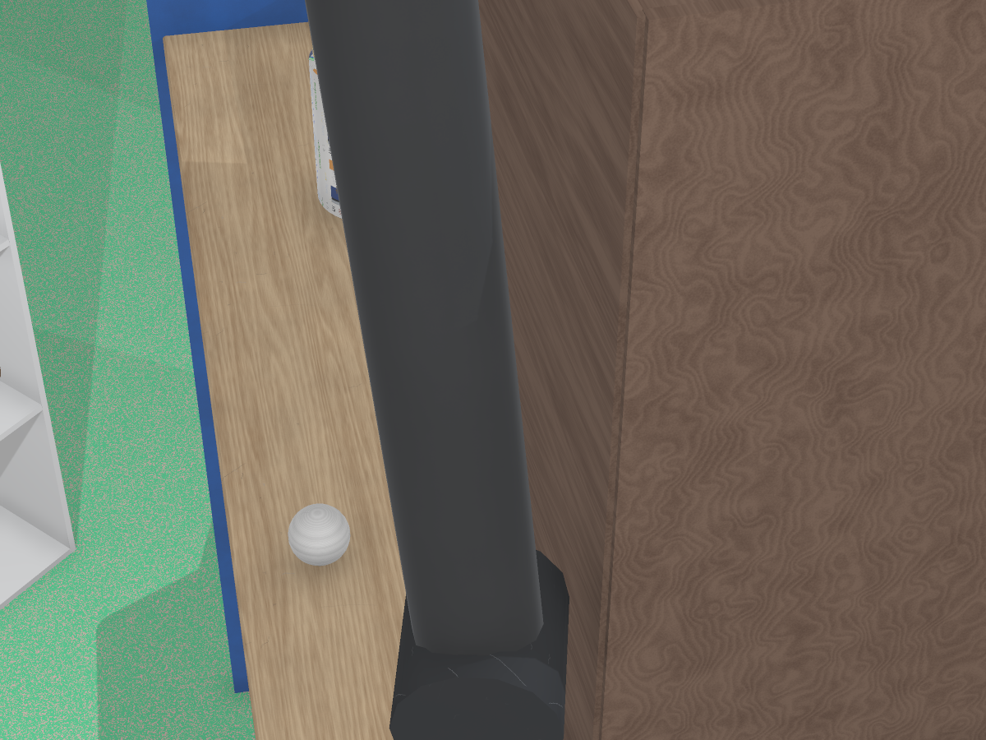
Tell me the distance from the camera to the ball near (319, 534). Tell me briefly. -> Estimated at 1241 mm.
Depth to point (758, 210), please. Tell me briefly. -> Looks like 842 mm.
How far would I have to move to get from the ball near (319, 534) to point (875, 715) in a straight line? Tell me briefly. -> ~363 mm
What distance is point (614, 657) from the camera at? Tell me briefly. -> It's 1016 mm away.
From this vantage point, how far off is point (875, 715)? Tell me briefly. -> 1109 mm from the camera.
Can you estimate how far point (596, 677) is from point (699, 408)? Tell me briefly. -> 190 mm
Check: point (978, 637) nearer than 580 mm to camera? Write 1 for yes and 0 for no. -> 0
